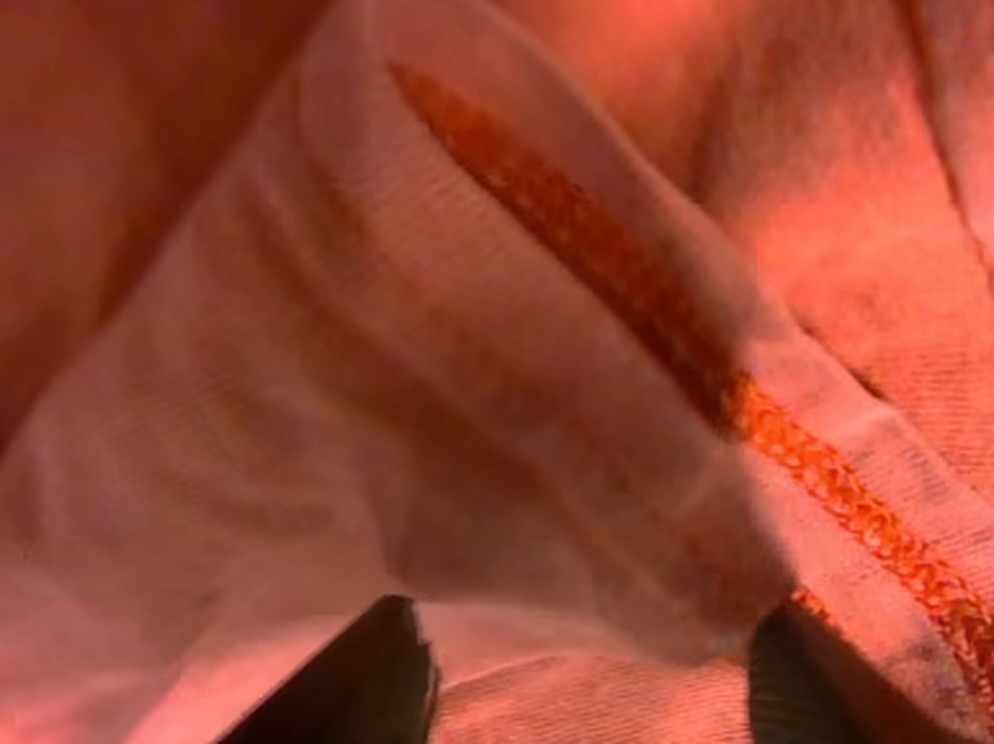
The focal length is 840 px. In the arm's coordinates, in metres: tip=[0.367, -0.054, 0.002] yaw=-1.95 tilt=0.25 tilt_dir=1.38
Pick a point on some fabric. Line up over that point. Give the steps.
Fabric: at (567, 281)
Where the gripper would land: (590, 619)
Offset right in the picture: about -0.004 m
Offset up in the picture: about 0.040 m
Picture right, in the arm's axes = (cos(yaw), sin(yaw)) = (cos(-1.95), sin(-1.95)) = (-0.370, -0.929)
Picture up, in the arm's axes = (-sin(yaw), cos(yaw)) = (0.929, -0.370)
Move = offset right * picture right + offset up * picture up = -0.004 * (-0.370, -0.929) + 0.040 * (0.929, -0.370) = (0.039, -0.011) m
Goal = tip + move = (0.367, -0.054) + (0.039, -0.011) = (0.406, -0.065) m
Length of the move = sqrt(0.039^2 + (-0.011)^2) = 0.041 m
Lined up before moving (within 0.02 m)? 0.041 >= 0.02, so no
